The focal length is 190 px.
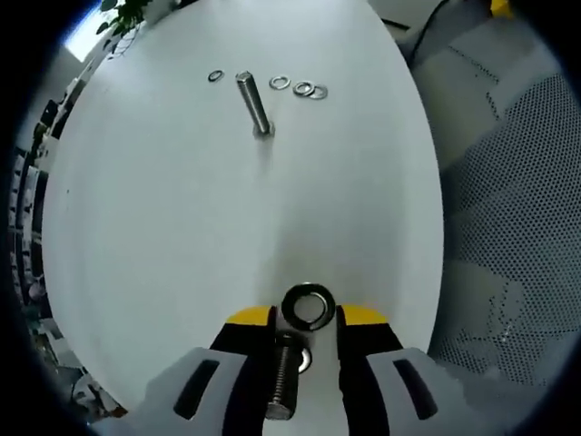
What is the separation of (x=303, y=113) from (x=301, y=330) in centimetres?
16.7

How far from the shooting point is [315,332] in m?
0.12

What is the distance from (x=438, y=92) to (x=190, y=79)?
0.970 ft

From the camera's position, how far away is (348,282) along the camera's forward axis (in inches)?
5.04

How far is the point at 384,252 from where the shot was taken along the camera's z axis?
129mm

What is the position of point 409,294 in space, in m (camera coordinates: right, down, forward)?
(0.084, 0.057, 0.125)

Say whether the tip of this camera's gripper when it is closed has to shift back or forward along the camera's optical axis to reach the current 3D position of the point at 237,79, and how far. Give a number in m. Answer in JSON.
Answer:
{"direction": "back", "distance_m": 0.047}

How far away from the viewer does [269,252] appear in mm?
132

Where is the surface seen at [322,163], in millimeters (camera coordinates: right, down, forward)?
(15, -42, 136)

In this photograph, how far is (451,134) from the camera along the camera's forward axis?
0.461 feet

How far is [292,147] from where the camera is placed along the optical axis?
0.452 feet

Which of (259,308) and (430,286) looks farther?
(430,286)

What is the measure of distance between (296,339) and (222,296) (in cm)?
6.4

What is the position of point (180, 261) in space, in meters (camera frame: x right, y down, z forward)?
(-0.100, 0.033, 0.133)

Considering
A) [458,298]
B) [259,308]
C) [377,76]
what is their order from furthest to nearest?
[377,76]
[458,298]
[259,308]

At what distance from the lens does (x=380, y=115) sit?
138 millimetres

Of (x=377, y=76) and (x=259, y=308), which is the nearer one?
(x=259, y=308)

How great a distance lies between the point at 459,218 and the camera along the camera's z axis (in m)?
0.13

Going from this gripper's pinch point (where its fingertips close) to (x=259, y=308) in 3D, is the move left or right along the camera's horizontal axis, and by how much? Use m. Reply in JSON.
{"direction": "left", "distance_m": 0.022}

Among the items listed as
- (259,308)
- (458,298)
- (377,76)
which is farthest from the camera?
(377,76)

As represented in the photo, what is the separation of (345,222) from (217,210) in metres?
0.10

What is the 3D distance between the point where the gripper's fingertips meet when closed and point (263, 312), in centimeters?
3.3

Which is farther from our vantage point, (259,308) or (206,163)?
(206,163)

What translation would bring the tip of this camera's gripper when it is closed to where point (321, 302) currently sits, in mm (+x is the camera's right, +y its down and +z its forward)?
(17, 7, 3)

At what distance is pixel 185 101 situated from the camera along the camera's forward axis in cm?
14.8

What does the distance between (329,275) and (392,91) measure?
0.18 m
